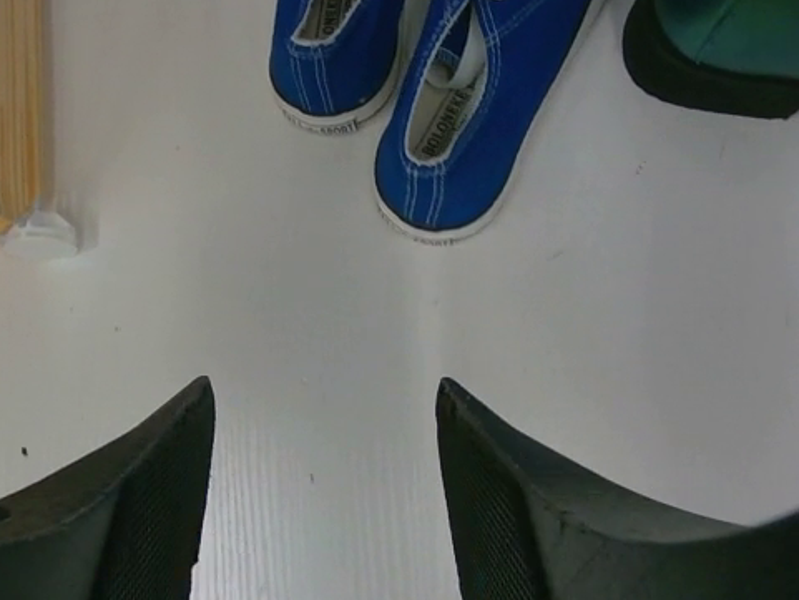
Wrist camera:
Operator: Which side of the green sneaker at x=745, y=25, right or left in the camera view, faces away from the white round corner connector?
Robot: right
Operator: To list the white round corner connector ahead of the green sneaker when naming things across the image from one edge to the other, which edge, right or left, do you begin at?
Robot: left
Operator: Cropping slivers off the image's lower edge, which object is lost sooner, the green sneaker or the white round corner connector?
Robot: the white round corner connector
